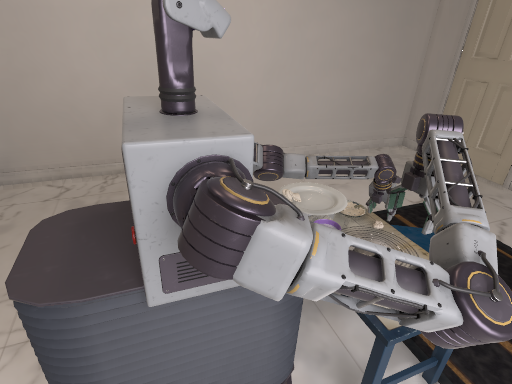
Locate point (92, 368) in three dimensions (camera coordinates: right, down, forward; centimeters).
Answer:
(-30.0, 32.4, 55.9)

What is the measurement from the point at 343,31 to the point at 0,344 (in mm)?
3182

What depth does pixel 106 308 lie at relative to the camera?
1.664 feet

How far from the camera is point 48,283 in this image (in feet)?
1.659

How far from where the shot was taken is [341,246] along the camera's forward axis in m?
0.384

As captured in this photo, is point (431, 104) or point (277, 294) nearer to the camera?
point (277, 294)

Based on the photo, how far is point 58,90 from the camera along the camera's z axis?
2.229 m

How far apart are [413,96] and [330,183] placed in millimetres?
1715

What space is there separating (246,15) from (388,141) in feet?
7.038

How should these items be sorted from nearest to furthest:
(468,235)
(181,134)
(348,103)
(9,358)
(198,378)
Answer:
(181,134) → (468,235) → (198,378) → (9,358) → (348,103)

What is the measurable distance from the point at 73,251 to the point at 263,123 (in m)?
2.502

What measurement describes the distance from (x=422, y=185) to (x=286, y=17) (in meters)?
2.372

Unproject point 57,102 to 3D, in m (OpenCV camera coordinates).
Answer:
(-1.470, -0.663, 2.259)

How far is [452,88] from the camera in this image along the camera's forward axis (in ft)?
9.894

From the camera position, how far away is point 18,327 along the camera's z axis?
1252 mm

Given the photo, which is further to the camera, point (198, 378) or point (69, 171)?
point (69, 171)

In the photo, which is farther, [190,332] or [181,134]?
[190,332]

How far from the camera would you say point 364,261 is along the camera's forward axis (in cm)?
39.6

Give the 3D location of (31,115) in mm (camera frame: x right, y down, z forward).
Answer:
(-1647, -561, 2237)

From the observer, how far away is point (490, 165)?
2.778 m

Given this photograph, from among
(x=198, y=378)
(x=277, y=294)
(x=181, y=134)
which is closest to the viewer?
(x=277, y=294)

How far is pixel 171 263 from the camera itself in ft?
1.623

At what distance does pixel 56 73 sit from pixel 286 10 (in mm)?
1846
